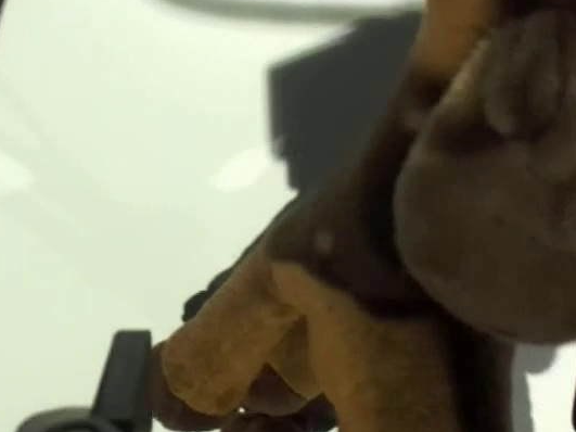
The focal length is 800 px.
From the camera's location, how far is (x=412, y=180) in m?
0.152

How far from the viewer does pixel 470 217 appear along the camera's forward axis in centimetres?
14.7

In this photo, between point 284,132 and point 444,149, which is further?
point 284,132

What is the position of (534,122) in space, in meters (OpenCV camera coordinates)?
(0.042, -0.016, 0.144)

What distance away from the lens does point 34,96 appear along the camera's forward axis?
0.249 metres

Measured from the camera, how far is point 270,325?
0.714 feet

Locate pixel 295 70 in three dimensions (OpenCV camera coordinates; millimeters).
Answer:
(2, -42, 230)

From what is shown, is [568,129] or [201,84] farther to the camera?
[201,84]

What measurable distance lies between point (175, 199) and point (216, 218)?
15 millimetres

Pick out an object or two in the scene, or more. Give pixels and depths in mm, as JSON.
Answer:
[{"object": "brown plush toy", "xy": [501, 225], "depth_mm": 146}]

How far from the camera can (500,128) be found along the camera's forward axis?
0.473 ft

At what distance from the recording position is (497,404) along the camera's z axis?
0.183 metres

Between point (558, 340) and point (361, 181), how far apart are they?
0.191ft

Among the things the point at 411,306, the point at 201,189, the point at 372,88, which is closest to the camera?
the point at 411,306

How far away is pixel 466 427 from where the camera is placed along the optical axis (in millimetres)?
179

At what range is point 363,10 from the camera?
219 mm

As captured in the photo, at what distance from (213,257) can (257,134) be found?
0.048 metres

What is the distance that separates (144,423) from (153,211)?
0.428ft
